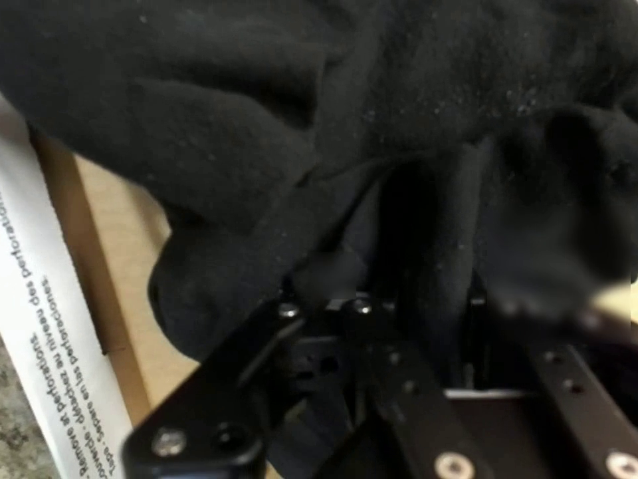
What's the distance from my viewpoint to the socks at <473, 74>? Roughly is fine. -> That's 14 cm.
What's the distance from my viewpoint to the surface at <76, 261>? Roughly is fine. -> That's 18 cm.
What's the distance from my viewpoint to the surface at <314, 136>? Roughly is fine. -> That's 14 cm.
What's the distance from my viewpoint to the surface at <244, 165>? Roughly is fine. -> That's 13 cm.
What's the distance from my viewpoint to the surface at <351, 214>? Roughly is fine. -> That's 15 cm.
